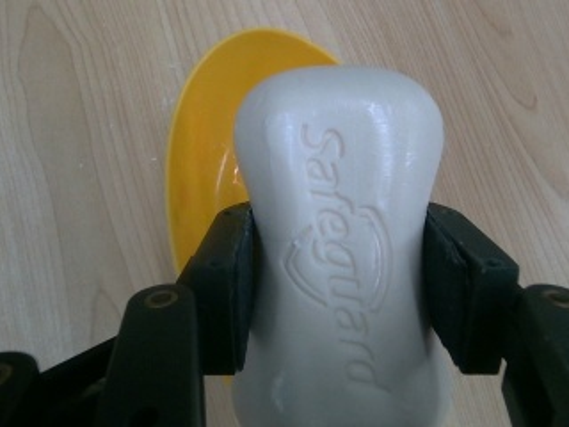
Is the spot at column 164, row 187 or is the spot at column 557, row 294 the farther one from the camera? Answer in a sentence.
Of the spot at column 164, row 187 and the spot at column 557, row 294, the more distant from the viewpoint is the spot at column 164, row 187.
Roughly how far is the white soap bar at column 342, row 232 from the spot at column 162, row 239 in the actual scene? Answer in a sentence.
The straight-line distance between the white soap bar at column 342, row 232 and the spot at column 162, row 239 is 115 mm.
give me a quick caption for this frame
A black gripper holds a white Safeguard soap bar above a yellow dish on a wood-grain surface.
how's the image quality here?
Slightly soft and a bit dim, but readable
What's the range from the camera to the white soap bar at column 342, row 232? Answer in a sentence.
The white soap bar at column 342, row 232 appears at a camera distance of 69 mm.
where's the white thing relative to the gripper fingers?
The white soap bar is held between the two black gripper fingers.
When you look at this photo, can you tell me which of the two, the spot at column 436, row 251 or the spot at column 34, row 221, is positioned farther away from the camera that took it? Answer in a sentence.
Between the spot at column 34, row 221 and the spot at column 436, row 251, the one that lies farther from the camera is the spot at column 34, row 221.
